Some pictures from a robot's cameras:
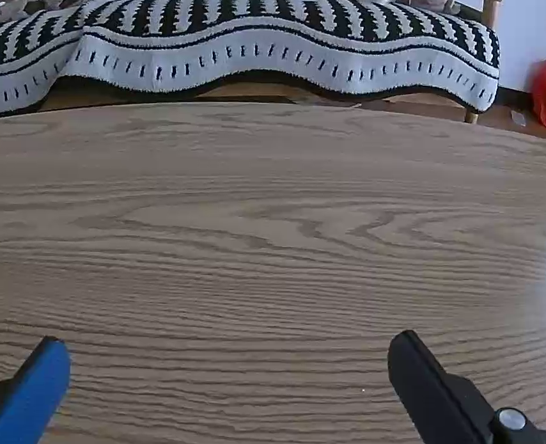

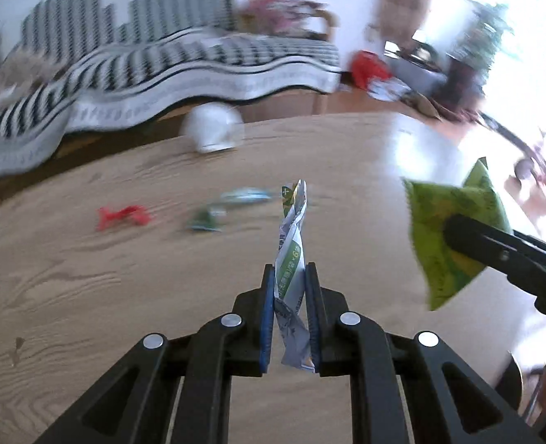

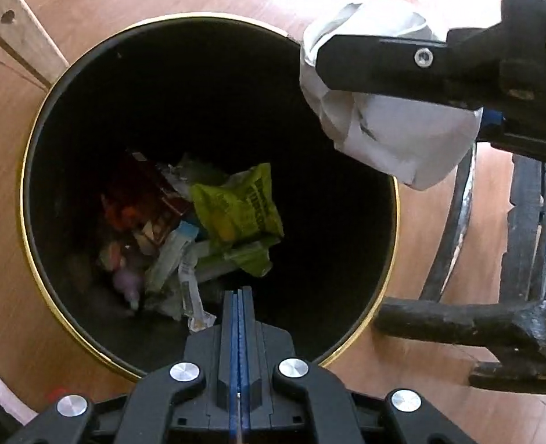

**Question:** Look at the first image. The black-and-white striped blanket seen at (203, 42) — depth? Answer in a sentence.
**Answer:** The camera's distance to the black-and-white striped blanket seen at (203, 42) comes out to 0.791 meters.

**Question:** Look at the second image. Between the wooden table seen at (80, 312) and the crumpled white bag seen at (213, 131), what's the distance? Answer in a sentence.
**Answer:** Taking depth into account, the wooden table seen at (80, 312) and the crumpled white bag seen at (213, 131) are 0.295 meters apart.

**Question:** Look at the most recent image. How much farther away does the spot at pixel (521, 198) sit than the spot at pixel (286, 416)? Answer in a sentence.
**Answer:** The camera's distance to the spot at pixel (521, 198) is greater than its distance to the spot at pixel (286, 416) by 0.411 meters.

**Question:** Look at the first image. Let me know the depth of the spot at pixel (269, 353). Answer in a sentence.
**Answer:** From where the picture was taken, the spot at pixel (269, 353) is about 0.193 meters away.

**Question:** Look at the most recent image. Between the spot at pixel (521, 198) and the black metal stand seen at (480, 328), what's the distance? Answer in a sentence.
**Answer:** The segment joining the spot at pixel (521, 198) and the black metal stand seen at (480, 328) has a length of 0.253 meters.

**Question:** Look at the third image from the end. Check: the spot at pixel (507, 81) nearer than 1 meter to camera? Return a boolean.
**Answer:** False

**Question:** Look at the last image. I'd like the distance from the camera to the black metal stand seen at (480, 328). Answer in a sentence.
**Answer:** Judging by eye, the black metal stand seen at (480, 328) is 0.365 meters from the camera.

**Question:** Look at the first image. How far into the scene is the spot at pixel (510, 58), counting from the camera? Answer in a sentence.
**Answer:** The camera's distance to the spot at pixel (510, 58) comes out to 1.692 meters.

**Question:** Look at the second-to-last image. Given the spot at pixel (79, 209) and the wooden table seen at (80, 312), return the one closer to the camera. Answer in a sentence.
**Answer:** Between the spot at pixel (79, 209) and the wooden table seen at (80, 312), the one that comes first in depth is the wooden table seen at (80, 312).

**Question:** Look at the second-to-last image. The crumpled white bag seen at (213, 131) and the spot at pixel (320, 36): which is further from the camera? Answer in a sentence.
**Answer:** As for the crumpled white bag seen at (213, 131) and the spot at pixel (320, 36), the farther away is the spot at pixel (320, 36).

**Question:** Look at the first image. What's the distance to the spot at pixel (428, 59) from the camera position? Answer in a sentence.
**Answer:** The estimated depth of the spot at pixel (428, 59) from the camera is 0.870 meters.

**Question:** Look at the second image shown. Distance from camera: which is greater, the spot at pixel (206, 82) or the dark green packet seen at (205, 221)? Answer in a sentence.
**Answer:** Measured from the camera, the farther of the spot at pixel (206, 82) and the dark green packet seen at (205, 221) is the spot at pixel (206, 82).

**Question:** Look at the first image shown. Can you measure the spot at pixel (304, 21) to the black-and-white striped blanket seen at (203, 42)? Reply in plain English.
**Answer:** Straight-line distance, the spot at pixel (304, 21) to the black-and-white striped blanket seen at (203, 42): 0.233 meters.

